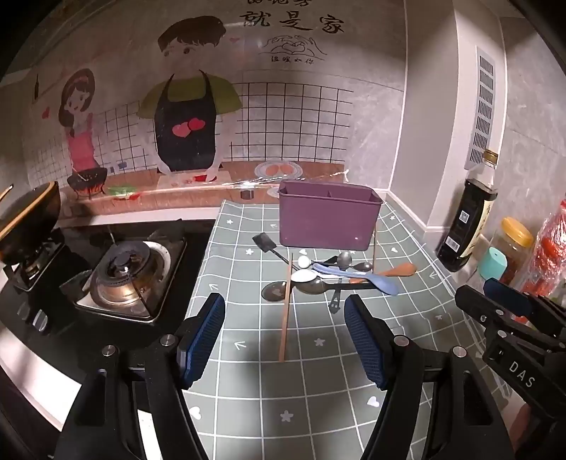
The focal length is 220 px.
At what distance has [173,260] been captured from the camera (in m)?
0.36

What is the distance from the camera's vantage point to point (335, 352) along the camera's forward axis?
0.24 meters

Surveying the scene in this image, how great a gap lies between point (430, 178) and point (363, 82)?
0.893 feet

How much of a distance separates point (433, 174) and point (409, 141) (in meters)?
0.13

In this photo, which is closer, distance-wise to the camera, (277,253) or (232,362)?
(232,362)

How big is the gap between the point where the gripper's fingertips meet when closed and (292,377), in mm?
152

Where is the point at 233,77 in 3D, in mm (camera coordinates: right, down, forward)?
(-112, -359, 379)

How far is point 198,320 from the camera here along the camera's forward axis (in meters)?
0.08

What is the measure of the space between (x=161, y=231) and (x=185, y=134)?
0.815ft

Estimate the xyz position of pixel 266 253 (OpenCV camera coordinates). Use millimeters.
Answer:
(-32, 27, 403)

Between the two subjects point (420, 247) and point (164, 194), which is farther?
point (164, 194)

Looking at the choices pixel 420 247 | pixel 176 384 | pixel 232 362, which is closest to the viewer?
pixel 176 384

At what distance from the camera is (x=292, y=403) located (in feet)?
0.61

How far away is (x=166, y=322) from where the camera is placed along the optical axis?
260mm

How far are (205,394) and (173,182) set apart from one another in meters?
0.50

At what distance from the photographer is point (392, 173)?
535mm

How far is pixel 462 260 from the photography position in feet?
1.13

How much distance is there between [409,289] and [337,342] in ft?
0.57

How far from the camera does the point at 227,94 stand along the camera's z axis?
0.40m

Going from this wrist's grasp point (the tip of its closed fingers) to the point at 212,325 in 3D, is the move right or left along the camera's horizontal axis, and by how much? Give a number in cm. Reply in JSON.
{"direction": "left", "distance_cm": 3.2}

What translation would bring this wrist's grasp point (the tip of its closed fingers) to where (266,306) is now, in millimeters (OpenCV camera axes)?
(-24, 64, 172)

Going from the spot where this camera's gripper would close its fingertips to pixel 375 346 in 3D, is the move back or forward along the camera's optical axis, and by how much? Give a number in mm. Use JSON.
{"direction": "back", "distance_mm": 59}

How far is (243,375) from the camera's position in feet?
0.70

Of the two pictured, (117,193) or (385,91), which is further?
(117,193)

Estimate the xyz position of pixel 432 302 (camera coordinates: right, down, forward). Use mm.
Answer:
(256, 109, 297)

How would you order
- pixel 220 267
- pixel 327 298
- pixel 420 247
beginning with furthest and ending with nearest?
1. pixel 420 247
2. pixel 220 267
3. pixel 327 298

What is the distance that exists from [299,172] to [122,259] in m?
0.44
